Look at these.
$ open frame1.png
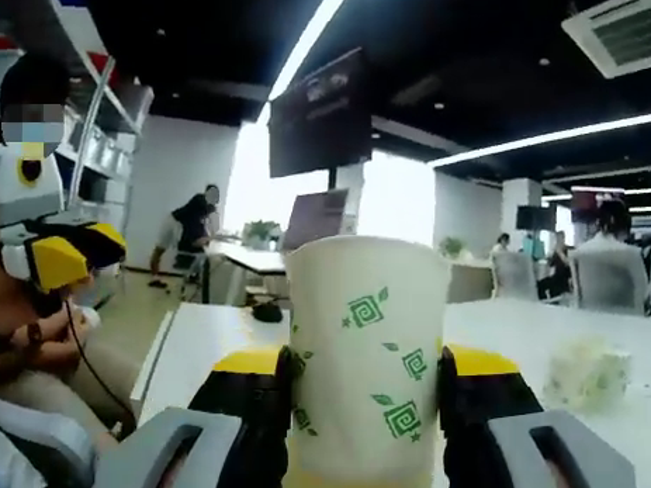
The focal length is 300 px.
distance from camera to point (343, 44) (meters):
2.56
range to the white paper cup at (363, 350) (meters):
0.09
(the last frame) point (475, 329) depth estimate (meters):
0.66
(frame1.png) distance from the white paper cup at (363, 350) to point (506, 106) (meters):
4.05
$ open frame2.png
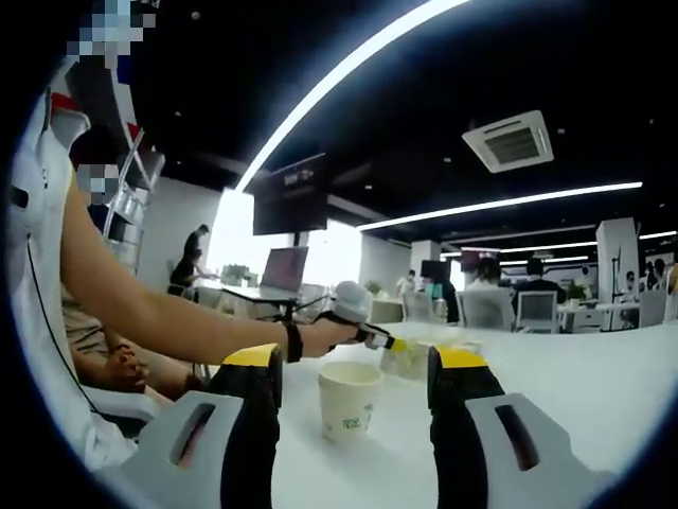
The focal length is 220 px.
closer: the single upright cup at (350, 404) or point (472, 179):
single upright cup at (350, 404)
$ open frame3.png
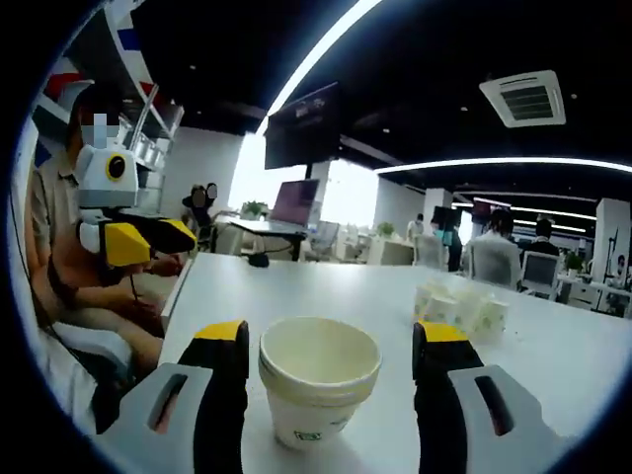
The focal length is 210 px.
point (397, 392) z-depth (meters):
0.17
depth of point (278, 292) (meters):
0.46
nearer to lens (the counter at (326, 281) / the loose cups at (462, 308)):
loose cups
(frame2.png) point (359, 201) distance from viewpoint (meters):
4.84
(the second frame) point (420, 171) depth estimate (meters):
3.29
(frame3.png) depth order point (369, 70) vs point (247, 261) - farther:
point (369, 70)
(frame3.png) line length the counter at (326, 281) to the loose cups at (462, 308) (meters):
0.40
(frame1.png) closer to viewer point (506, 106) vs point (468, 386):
point (468, 386)
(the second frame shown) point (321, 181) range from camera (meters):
0.98
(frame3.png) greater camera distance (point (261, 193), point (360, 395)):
point (261, 193)
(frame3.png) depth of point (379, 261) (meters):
4.21
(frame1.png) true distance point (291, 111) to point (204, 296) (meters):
2.32
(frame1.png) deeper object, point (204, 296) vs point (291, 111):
point (204, 296)
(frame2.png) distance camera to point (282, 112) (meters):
2.37
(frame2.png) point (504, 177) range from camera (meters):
2.79
